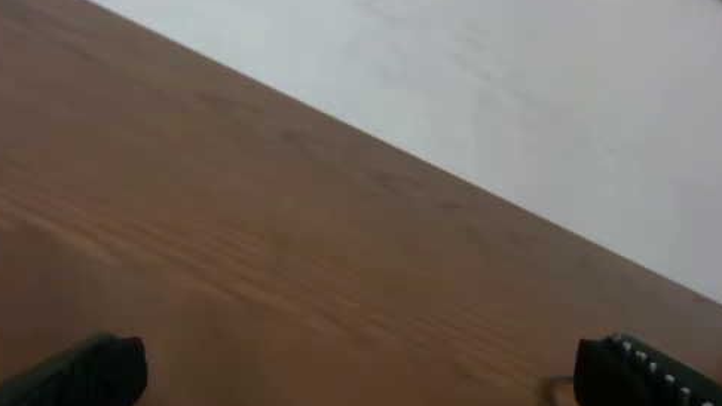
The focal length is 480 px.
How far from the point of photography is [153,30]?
547 millimetres

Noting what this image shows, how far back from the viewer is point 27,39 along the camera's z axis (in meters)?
0.41

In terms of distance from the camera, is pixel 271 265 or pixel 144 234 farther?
pixel 271 265

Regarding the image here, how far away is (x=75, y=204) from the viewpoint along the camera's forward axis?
30.8 centimetres

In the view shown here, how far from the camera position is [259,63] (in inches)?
22.61

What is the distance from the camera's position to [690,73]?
0.62m

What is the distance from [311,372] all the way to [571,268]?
0.46 metres

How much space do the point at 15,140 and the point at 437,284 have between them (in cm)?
35.0

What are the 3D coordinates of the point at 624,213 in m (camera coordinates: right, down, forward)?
(0.409, 0.016, 0.743)

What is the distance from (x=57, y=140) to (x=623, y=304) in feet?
2.18

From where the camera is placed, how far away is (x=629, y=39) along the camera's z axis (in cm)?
58.7

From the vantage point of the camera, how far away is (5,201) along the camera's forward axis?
11.15 inches

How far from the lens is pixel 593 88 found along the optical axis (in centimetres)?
62.1

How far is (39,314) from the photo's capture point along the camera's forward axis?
0.24 meters

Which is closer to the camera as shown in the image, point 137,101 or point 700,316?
point 137,101

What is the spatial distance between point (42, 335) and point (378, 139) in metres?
0.47

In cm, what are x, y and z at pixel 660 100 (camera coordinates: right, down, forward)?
(40.1, -13.7, 63.6)

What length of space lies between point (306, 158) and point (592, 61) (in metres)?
0.38

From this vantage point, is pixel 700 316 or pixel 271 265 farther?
pixel 700 316

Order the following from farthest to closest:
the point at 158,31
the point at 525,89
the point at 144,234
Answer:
the point at 525,89 → the point at 158,31 → the point at 144,234

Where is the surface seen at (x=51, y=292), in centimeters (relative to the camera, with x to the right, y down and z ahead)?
(-16.5, 4.7, 25.6)

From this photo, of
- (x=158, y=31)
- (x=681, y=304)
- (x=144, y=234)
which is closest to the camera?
(x=144, y=234)

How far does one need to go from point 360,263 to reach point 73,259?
0.21m
